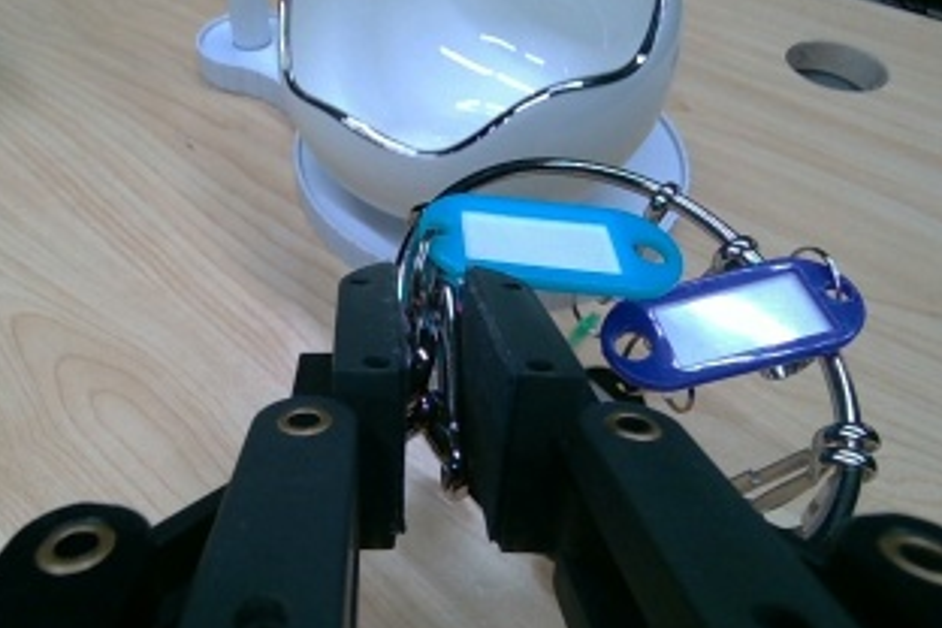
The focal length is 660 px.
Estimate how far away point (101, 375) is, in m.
0.23
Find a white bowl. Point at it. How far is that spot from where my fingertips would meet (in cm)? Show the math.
Where the fingertips would meet: pixel (428, 336), depth ~ 11.2 cm
White bowl: pixel (478, 49), depth ~ 28.3 cm
Forward = object depth - fingertip depth = 28.3 - 11.2 = 17.1 cm
Right of the fingertips ~ 3.5 cm
Down from the fingertips ~ -11.4 cm
Straight-line distance = sqrt(forward**2 + right**2 + down**2) = sqrt(17.1**2 + 3.5**2 + (-11.4)**2) = 20.8 cm
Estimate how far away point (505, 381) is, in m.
0.08
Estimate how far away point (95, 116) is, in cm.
32.7
